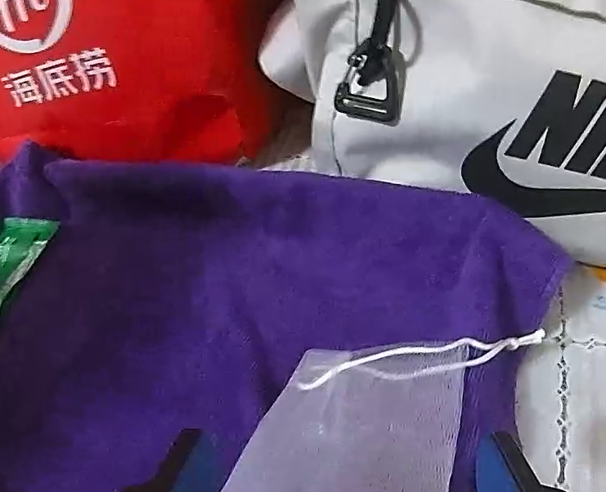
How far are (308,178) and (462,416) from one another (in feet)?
0.46

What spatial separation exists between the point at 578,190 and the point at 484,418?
0.355ft

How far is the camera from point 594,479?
15.9cm

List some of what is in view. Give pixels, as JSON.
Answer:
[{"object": "mesh pouch", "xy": [344, 490]}]

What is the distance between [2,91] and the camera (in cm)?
29.7

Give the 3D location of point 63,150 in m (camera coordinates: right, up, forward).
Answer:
(-0.170, 0.071, 0.326)

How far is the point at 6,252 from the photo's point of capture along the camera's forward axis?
30.0 centimetres

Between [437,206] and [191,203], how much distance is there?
0.448 ft

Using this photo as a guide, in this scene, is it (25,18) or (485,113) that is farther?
(25,18)

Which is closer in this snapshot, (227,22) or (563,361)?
(563,361)

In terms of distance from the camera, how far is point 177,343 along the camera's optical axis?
235 mm

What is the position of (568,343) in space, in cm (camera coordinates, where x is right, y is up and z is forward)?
(12.0, -4.2, 20.2)

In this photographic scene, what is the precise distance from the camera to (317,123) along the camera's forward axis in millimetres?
251

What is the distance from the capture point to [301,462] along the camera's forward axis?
167mm

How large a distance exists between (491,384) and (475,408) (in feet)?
0.04

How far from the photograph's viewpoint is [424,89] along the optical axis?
0.21m

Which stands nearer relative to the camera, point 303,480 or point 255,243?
point 303,480

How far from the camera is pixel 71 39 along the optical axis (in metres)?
0.26
